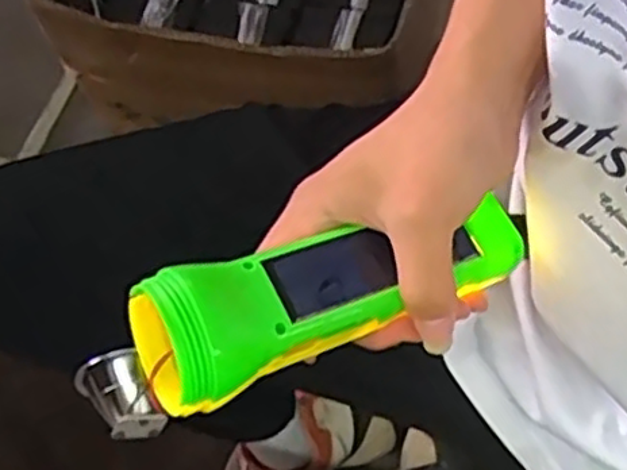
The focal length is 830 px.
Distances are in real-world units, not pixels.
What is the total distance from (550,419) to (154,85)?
24.61 inches

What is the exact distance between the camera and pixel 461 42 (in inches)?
13.82

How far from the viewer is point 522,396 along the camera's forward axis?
0.43 meters

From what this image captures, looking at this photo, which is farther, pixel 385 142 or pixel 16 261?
pixel 16 261

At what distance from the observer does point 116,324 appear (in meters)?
0.67

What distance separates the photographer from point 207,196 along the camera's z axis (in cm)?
62.2

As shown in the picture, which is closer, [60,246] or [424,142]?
[424,142]

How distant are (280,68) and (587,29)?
0.51 metres

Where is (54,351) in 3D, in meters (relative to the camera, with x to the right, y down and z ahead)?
(-0.203, 0.092, 0.663)

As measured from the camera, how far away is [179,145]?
586 millimetres

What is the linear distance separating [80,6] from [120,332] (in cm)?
37.3

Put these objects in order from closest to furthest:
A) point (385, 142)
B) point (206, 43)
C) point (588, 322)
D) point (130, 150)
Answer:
point (385, 142) < point (588, 322) < point (130, 150) < point (206, 43)

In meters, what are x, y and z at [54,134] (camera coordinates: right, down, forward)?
(-0.355, -0.138, 1.159)

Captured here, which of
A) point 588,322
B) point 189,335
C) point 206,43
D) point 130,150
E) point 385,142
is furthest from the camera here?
point 206,43

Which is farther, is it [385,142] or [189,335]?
[385,142]

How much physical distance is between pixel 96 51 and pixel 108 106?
144mm

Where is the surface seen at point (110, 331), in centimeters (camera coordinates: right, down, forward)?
(-16.1, 7.7, 66.7)

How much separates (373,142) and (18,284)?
383mm

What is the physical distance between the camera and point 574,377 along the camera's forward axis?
1.376ft

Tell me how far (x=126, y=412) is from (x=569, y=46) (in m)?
0.23

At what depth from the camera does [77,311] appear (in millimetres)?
653

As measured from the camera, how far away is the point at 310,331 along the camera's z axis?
31.1 cm

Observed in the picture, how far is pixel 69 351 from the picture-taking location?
2.190 feet
